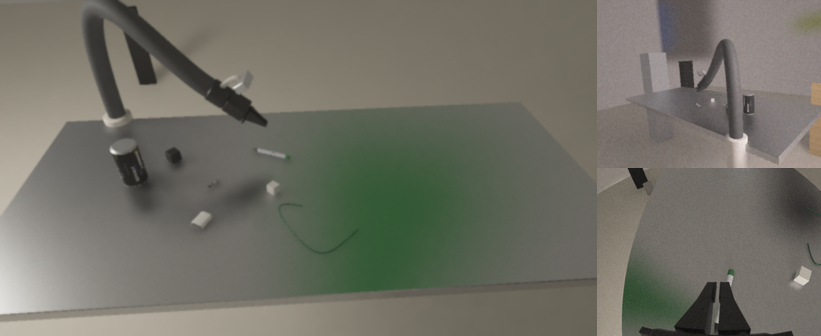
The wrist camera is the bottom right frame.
the block sideways correction - 14.9 cm to the right.
viewer distance to the block - 21.2 cm.
